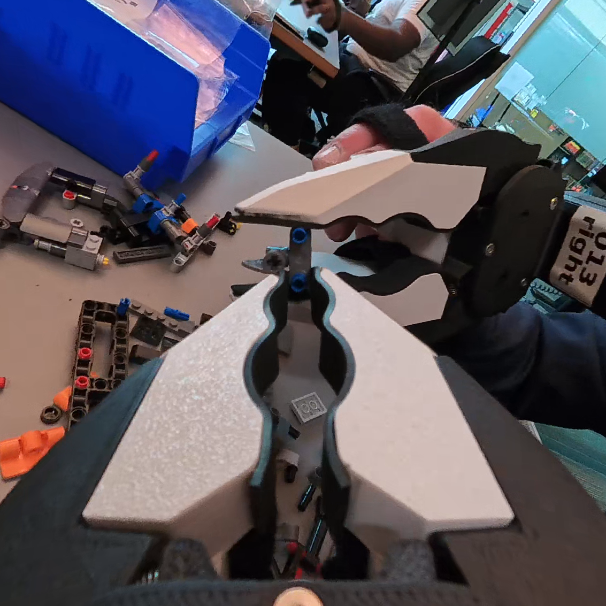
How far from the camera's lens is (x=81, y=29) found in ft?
0.89

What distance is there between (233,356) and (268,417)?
0.02 meters

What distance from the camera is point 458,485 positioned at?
6.7 centimetres

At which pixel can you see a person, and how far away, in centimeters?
(388, 38), 162.6 centimeters

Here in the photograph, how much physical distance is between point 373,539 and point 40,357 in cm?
19.8

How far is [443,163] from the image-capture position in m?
0.16

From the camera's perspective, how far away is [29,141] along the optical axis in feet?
1.01

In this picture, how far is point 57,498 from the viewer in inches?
2.56

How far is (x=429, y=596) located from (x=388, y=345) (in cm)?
5.5

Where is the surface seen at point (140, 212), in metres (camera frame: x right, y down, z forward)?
(-0.111, -0.061, 0.296)

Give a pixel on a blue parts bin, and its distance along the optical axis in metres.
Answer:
[21,28], 0.280 metres

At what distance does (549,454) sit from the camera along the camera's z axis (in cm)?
7.2

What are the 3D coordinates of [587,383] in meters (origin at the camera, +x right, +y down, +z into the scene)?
(0.251, 0.072, 0.379)

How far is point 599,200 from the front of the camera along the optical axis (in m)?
0.20

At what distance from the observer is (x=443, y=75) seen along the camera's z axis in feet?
6.13
